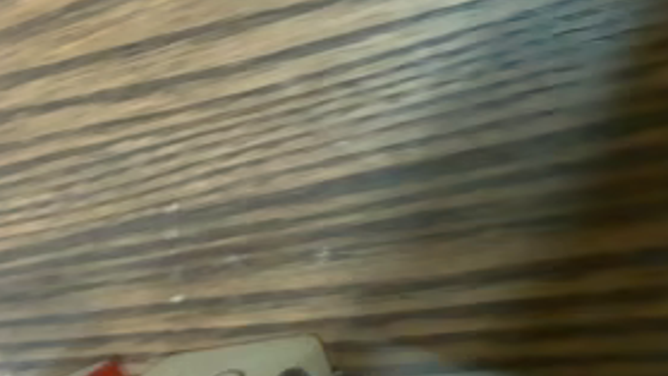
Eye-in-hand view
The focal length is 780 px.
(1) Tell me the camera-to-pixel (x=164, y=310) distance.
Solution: The depth of pixel (x=164, y=310) is 12.6 centimeters.
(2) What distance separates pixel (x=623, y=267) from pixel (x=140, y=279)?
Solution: The distance from pixel (x=623, y=267) to pixel (x=140, y=279) is 7.4 centimeters.
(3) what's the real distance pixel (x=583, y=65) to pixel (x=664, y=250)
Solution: Pixel (x=583, y=65) and pixel (x=664, y=250) sit about 2.3 centimeters from each other.
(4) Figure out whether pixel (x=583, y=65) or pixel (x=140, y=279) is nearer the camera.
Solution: Of pixel (x=140, y=279) and pixel (x=583, y=65), the shallower in depth is pixel (x=583, y=65).
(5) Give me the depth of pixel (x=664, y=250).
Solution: Measured from the camera, pixel (x=664, y=250) is 9.1 centimeters away.
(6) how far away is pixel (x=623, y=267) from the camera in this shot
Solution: The camera is separated from pixel (x=623, y=267) by 9.4 centimeters.
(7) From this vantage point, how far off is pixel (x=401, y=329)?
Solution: Pixel (x=401, y=329) lies at roughly 10.9 centimeters from the camera.
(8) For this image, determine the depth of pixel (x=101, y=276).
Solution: Pixel (x=101, y=276) appears at a camera distance of 13.0 centimeters.
